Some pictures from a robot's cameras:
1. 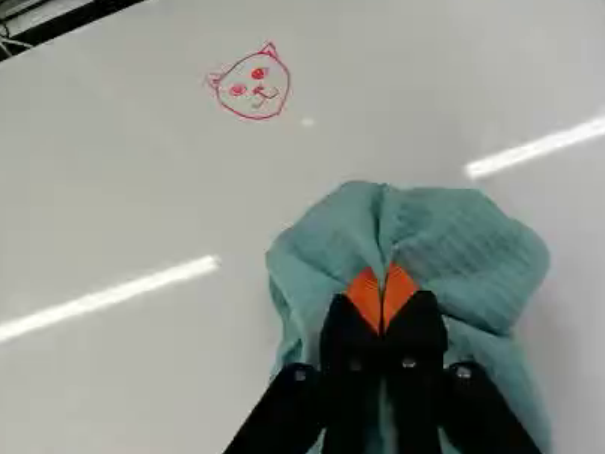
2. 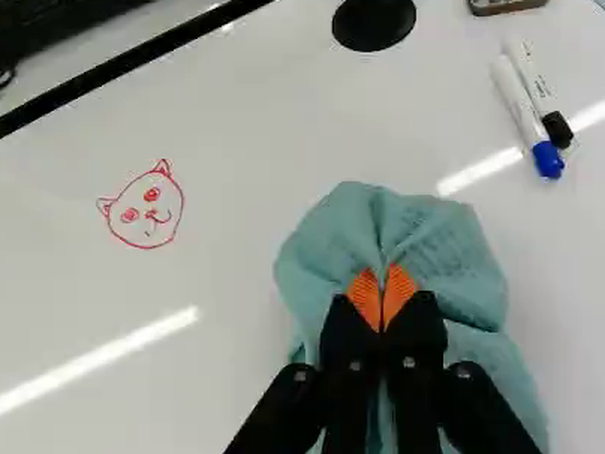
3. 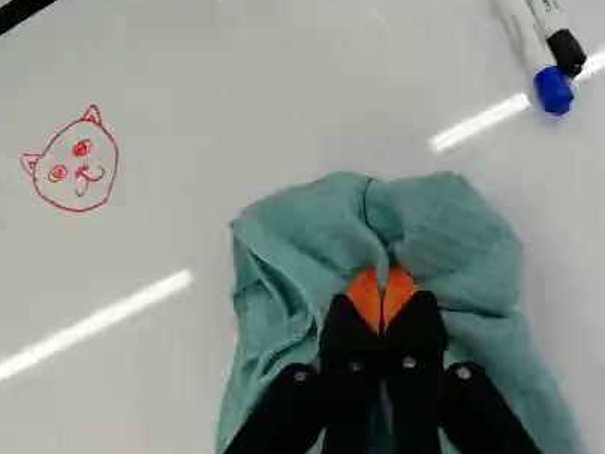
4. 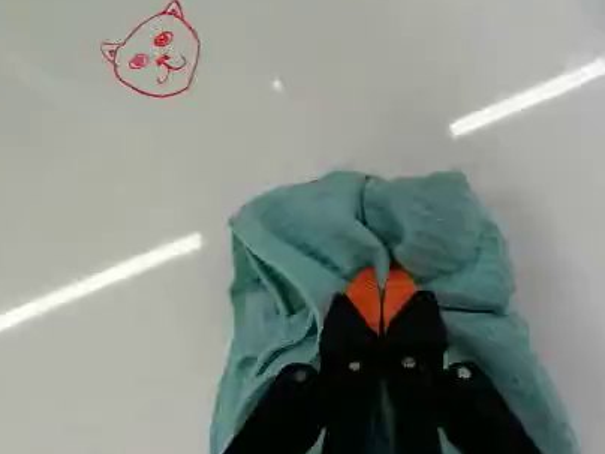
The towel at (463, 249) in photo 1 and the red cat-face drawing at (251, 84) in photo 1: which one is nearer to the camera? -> towel
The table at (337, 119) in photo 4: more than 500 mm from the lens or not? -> Nope
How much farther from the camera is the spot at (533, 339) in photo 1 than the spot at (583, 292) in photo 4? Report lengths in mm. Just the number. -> 38
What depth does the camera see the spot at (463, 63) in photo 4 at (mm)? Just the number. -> 229
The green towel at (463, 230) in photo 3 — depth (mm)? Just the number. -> 169
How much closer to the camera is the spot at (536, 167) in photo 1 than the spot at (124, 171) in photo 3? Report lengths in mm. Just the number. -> 57
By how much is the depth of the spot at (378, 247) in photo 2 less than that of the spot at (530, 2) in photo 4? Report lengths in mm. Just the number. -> 50
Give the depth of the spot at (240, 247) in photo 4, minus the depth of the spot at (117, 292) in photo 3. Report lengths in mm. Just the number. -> -56
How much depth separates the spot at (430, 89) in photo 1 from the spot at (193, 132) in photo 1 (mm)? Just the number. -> 67
